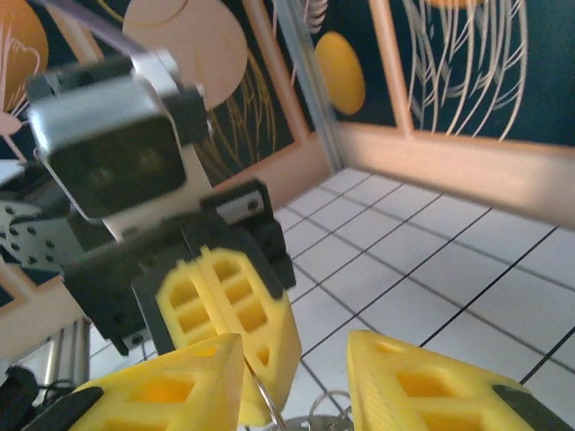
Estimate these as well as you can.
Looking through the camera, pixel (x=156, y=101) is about 5 inches away.
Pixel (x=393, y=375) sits 3 inches from the camera.
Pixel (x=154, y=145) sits 5 inches from the camera.
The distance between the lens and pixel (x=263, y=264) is 6 inches.
